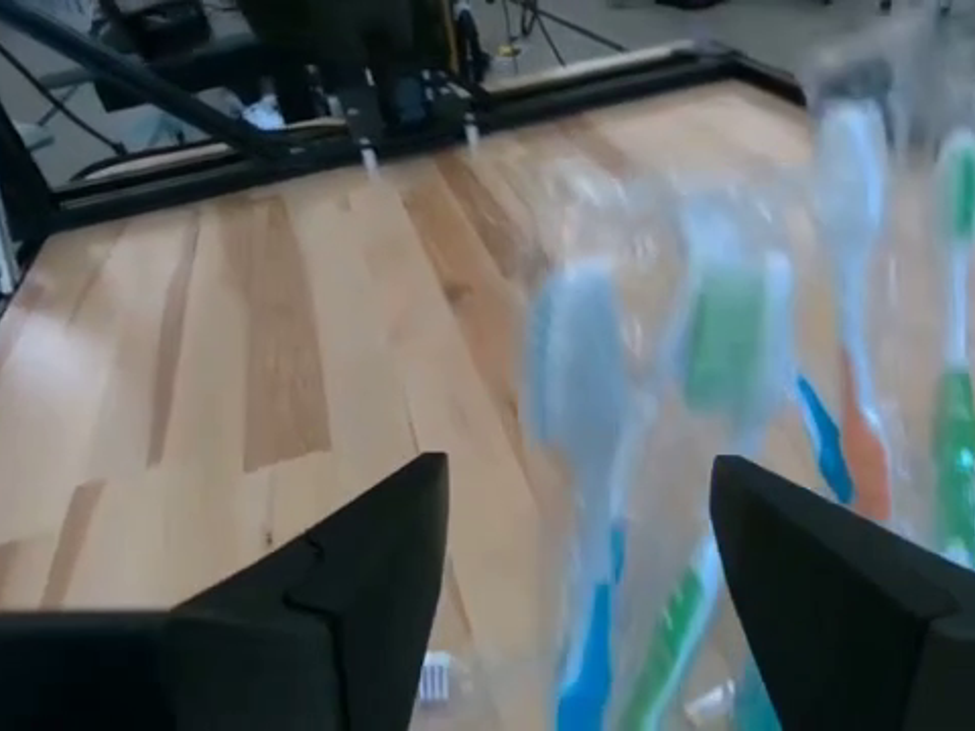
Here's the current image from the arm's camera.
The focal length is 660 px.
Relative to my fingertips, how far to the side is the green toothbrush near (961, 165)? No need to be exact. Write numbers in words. Eleven centimetres right.
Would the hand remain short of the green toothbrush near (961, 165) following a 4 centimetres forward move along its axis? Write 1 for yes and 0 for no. 1
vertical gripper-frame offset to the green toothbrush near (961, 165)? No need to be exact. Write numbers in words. Four centimetres up.
